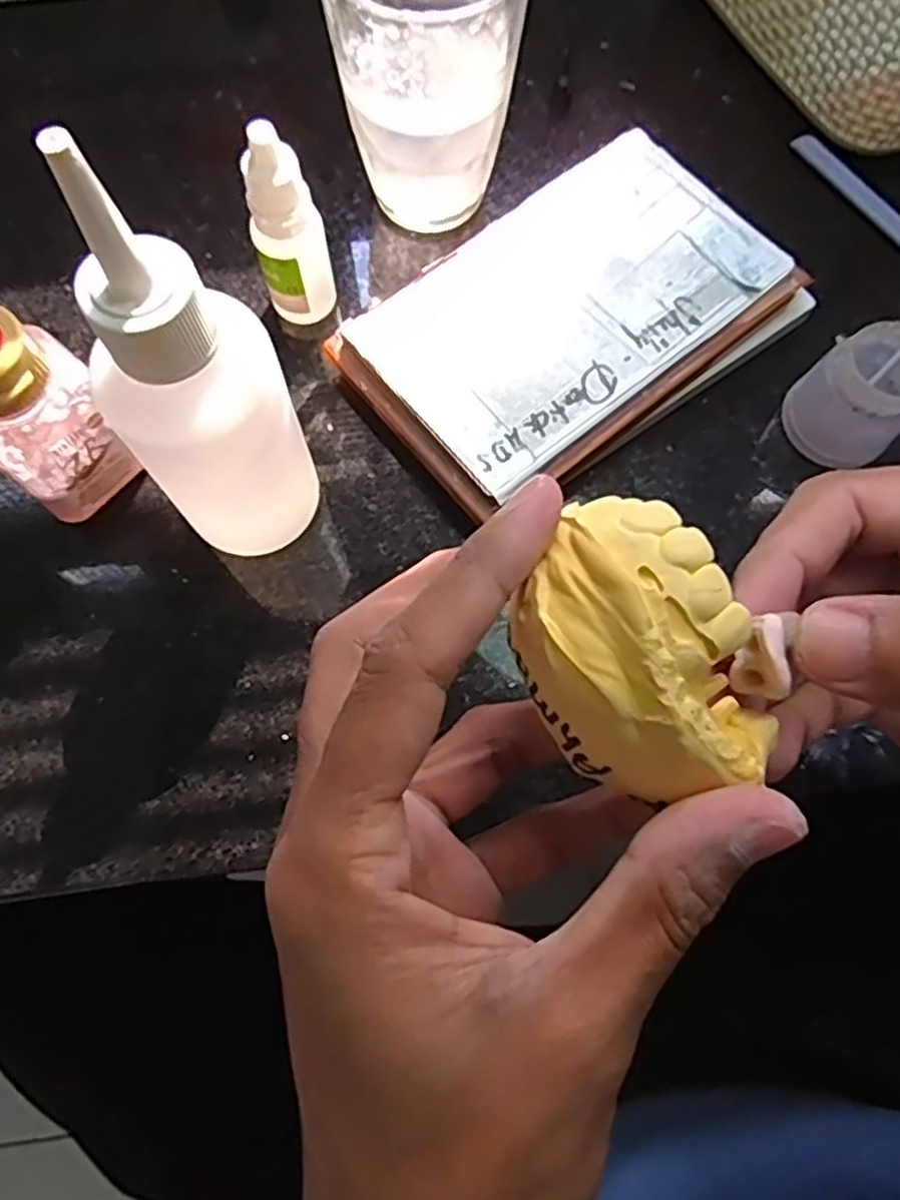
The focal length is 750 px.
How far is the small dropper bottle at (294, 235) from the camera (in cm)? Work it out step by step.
Edge pixels: (251, 120), (316, 323)
Real size ~ 7.4 cm
Size in pixels = sqrt((316 - 251)**2 + (323 - 120)**2) = 213 px
Distance = focal length * real size / size in pixels = 750 * 7.4 / 213 = 26.1 cm
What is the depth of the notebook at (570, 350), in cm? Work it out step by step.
Edge pixels: (402, 443), (738, 213)
Real size ~ 15.2 cm
Size in pixels = sqrt((738 - 402)**2 + (443 - 213)**2) = 407 px
Distance = focal length * real size / size in pixels = 750 * 15.2 / 407 = 28.0 cm
